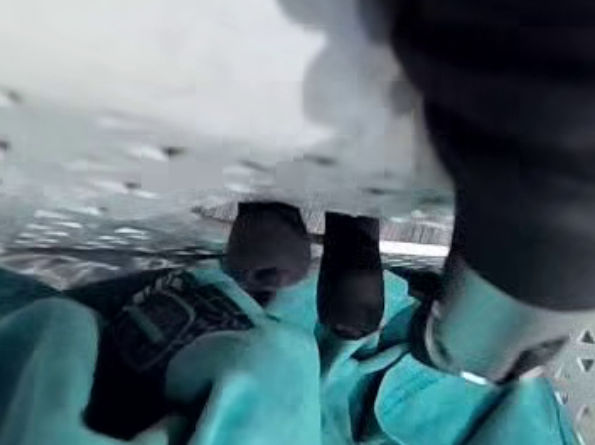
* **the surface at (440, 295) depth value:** 9.6 centimetres
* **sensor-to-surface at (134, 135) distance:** 6.7 centimetres
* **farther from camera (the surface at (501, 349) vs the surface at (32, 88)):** the surface at (501, 349)
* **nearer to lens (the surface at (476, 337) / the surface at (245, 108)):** the surface at (245, 108)
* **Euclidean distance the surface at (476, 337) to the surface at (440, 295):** 1.0 centimetres
